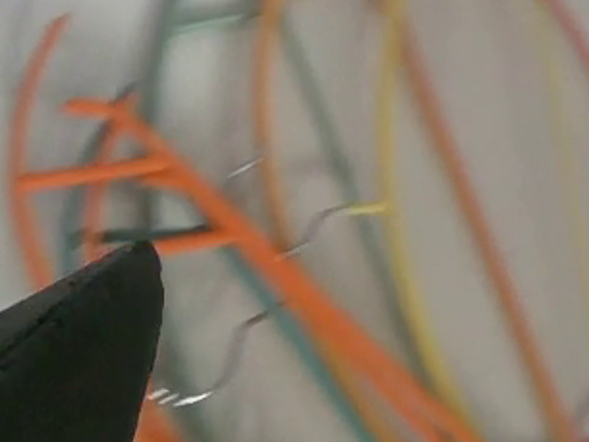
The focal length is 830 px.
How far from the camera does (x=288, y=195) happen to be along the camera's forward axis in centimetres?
41.7

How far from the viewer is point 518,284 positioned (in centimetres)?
45.3

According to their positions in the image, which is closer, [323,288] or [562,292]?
[323,288]

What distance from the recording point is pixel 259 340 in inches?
15.66

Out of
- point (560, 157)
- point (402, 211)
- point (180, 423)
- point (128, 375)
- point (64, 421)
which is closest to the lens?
point (64, 421)

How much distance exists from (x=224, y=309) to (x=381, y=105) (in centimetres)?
13.9

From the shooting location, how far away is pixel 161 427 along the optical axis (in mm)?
355

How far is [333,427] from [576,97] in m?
0.25

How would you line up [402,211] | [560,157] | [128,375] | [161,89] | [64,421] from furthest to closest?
[560,157]
[402,211]
[161,89]
[128,375]
[64,421]

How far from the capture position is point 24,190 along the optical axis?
1.215ft

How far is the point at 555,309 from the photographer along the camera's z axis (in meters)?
0.46

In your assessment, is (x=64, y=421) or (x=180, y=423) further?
(x=180, y=423)

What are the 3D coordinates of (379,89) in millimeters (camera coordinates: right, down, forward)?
(47, -72, 448)

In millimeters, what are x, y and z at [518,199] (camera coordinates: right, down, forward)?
(129, -12, 465)

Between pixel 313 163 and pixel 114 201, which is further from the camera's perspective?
pixel 313 163

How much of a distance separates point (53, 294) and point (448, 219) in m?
0.35

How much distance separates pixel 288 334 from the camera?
40.1 cm

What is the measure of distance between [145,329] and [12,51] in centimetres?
27.7

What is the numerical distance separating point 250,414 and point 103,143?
0.453 feet

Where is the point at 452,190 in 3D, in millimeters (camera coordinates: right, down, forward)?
(88, -17, 451)

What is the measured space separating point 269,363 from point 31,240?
0.12 m

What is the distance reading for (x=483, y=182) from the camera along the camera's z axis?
1.505 ft

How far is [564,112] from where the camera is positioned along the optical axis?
49.0cm
